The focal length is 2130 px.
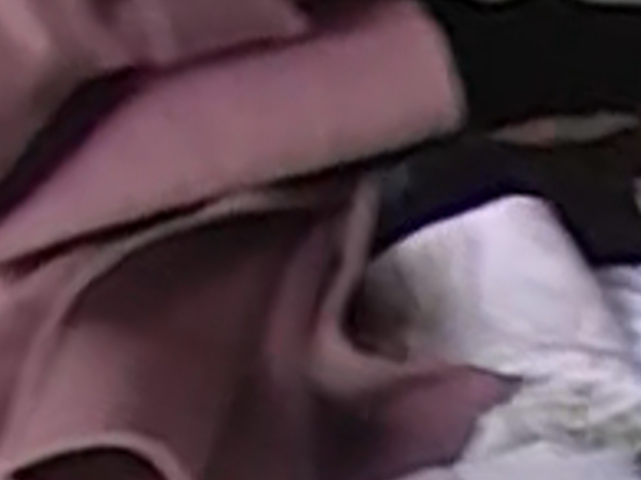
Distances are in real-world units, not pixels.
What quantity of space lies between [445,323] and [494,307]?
0.03 m

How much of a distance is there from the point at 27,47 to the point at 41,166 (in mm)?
67

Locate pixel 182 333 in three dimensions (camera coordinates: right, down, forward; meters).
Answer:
(-0.069, 0.047, 1.094)

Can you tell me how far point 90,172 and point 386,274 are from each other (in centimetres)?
17.1

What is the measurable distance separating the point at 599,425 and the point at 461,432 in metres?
0.07

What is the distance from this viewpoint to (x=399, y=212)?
1.26m

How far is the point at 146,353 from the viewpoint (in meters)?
1.08

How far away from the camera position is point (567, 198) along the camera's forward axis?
1.21 m

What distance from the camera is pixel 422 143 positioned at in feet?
4.06

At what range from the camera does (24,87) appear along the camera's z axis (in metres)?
1.19

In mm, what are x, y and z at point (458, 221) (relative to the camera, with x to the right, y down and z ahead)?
(76, -10, 1177)

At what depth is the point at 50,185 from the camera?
1.18m

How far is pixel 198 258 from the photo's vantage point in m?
1.21

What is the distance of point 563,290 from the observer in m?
1.17

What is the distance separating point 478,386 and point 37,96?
0.30 meters

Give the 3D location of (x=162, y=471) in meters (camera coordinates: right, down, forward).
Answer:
(-0.069, 0.103, 0.969)

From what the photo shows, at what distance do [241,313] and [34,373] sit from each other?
0.12 m

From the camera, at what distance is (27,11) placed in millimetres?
1212
